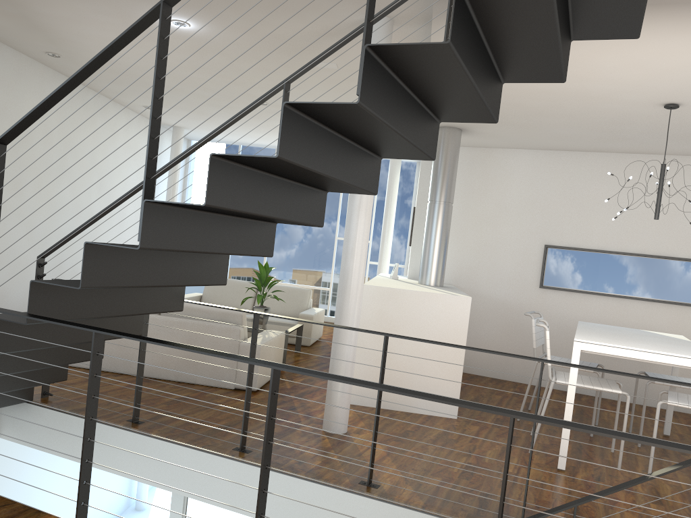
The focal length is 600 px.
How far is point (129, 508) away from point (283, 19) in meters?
6.88

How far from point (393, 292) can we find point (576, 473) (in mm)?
1594

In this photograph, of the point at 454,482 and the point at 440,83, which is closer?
the point at 440,83

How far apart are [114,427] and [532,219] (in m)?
4.07

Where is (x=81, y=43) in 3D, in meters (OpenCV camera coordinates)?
(-2.01, -1.76, 4.56)

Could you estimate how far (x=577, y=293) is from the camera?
547cm

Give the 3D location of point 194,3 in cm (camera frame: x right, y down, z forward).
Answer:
(-88, -159, 350)

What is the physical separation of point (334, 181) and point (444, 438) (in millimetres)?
2006

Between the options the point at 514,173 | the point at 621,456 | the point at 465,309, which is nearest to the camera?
the point at 621,456

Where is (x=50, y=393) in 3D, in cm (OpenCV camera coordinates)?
(-174, 70, 353)

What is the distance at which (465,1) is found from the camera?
1717 millimetres

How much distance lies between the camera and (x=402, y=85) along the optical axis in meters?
2.05

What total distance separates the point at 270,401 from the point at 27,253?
14.9 ft

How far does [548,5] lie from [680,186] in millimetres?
4167

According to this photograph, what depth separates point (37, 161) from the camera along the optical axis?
5.40 meters

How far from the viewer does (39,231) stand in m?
5.55

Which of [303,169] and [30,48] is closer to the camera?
[303,169]

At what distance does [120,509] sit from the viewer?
25.5ft

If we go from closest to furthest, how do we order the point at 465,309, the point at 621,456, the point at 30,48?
the point at 621,456 → the point at 465,309 → the point at 30,48

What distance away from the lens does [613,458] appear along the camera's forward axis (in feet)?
11.8

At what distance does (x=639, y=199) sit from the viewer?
5.29 m

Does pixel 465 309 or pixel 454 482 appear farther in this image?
pixel 465 309

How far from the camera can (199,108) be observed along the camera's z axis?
21.1 ft
